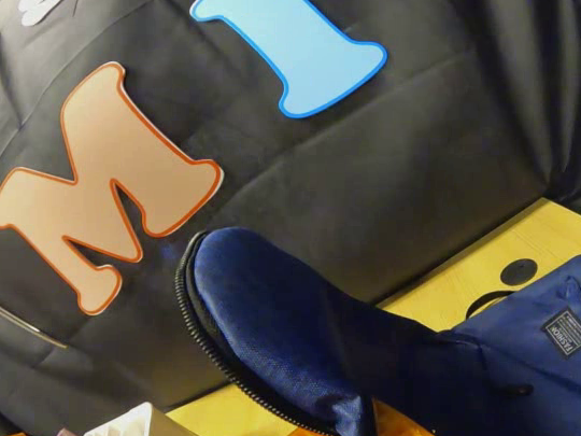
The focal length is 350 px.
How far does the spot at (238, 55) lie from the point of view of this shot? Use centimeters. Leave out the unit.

13.9

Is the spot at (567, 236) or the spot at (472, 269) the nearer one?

spot at (567, 236)

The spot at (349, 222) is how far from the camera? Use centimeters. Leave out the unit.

16.1

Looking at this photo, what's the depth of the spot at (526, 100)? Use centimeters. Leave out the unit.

13.8

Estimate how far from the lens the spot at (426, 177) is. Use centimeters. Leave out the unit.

15.4

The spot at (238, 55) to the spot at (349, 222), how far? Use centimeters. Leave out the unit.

10.4

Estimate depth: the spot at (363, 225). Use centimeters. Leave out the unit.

16.1

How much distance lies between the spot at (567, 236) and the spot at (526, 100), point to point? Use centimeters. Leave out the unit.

8.4

